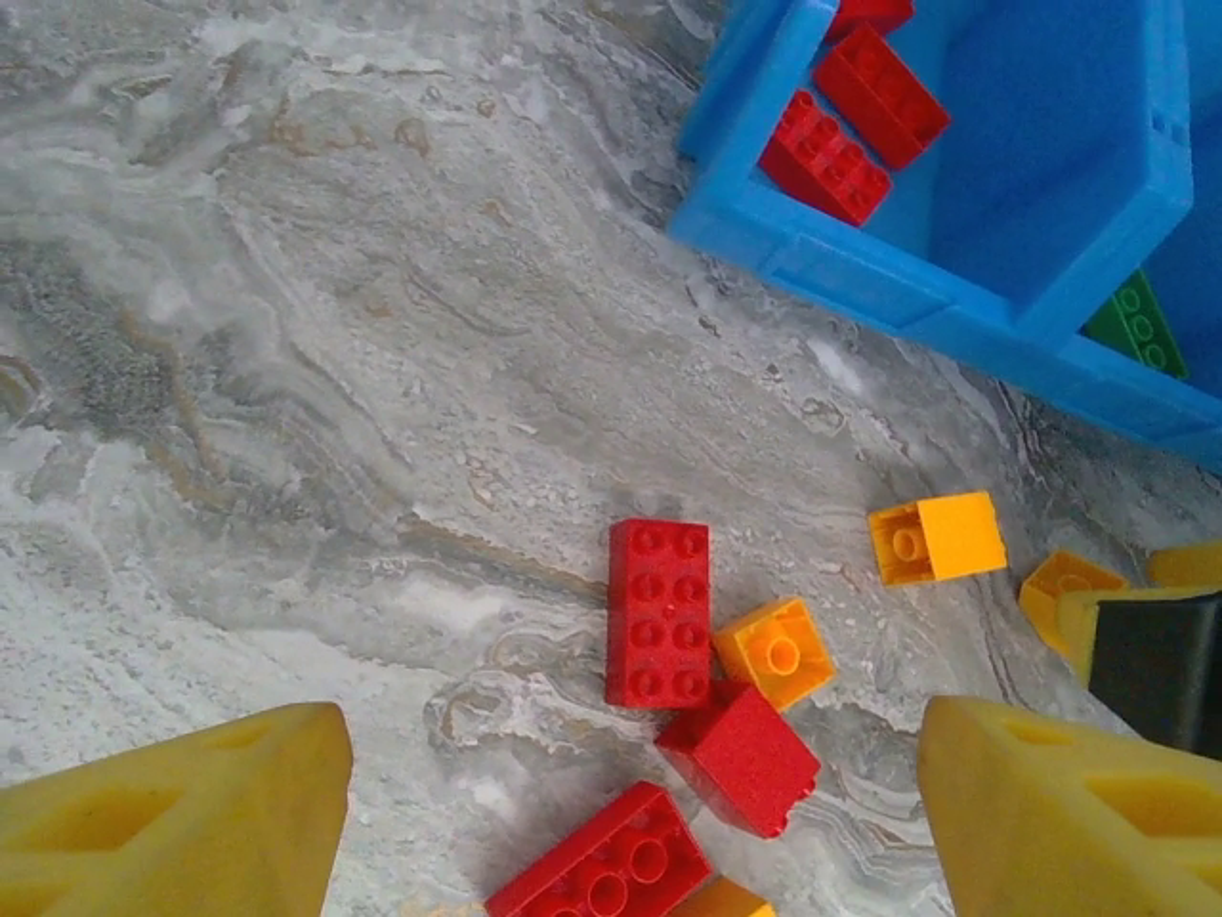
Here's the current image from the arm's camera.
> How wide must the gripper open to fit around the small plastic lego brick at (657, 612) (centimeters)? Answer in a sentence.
The width of the small plastic lego brick at (657, 612) is 3.6 cm.
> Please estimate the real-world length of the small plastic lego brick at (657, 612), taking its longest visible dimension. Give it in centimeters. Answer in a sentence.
Lengthwise, the small plastic lego brick at (657, 612) comes in at around 6.4 cm.
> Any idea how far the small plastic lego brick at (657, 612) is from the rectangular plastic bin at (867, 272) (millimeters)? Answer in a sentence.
Measured point to point, the small plastic lego brick at (657, 612) and the rectangular plastic bin at (867, 272) are 152 mm apart.
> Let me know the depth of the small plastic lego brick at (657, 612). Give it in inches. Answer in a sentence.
The camera is separated from the small plastic lego brick at (657, 612) by 10.2 in.
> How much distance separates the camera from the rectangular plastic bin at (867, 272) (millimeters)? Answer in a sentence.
The rectangular plastic bin at (867, 272) sits 288 mm from the camera.
